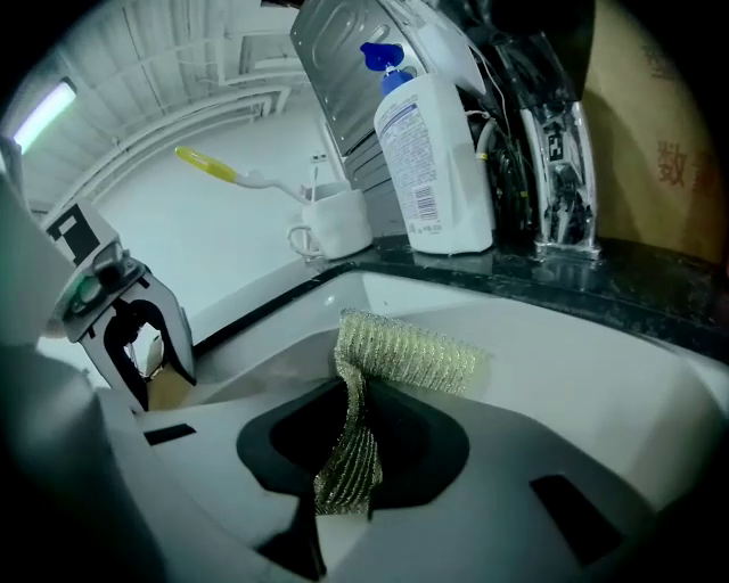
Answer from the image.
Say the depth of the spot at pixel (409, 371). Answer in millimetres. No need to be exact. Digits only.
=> 105
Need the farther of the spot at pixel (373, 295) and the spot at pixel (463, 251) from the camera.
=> spot at pixel (373, 295)
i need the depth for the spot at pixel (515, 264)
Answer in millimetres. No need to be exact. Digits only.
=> 90
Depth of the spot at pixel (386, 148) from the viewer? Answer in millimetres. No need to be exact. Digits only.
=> 131
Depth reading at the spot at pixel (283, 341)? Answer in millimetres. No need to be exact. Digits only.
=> 196
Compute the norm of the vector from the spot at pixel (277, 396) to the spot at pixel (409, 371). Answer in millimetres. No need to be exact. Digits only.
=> 88
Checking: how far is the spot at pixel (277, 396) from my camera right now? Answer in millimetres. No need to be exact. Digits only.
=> 96
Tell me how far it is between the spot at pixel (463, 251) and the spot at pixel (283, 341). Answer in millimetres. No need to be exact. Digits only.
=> 213
